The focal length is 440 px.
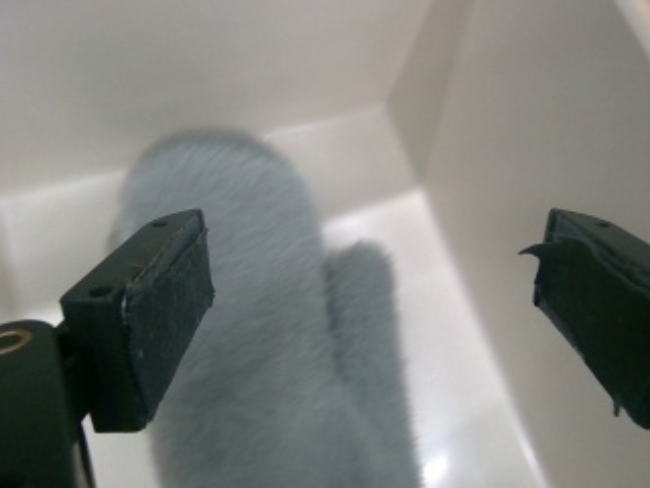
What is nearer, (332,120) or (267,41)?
(267,41)

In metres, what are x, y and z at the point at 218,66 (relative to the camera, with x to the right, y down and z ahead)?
(-0.047, -0.079, 0.199)

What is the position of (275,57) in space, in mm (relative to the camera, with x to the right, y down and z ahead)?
(-23, -86, 206)

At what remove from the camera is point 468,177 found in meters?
0.213

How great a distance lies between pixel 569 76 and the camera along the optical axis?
15.2cm

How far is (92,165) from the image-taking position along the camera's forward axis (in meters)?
0.219

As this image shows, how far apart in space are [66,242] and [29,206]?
0.025 metres

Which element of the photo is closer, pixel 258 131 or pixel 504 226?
pixel 504 226

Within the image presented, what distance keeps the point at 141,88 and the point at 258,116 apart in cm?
6.0

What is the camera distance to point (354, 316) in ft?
0.717

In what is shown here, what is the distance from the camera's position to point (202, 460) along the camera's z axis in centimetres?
18.2

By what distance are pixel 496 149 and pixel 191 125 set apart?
0.484 ft

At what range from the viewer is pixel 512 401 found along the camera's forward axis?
0.218 metres

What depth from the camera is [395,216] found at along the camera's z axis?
240 mm

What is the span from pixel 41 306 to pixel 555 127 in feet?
0.752

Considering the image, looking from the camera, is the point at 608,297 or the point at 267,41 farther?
the point at 267,41

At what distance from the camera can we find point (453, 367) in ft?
0.723
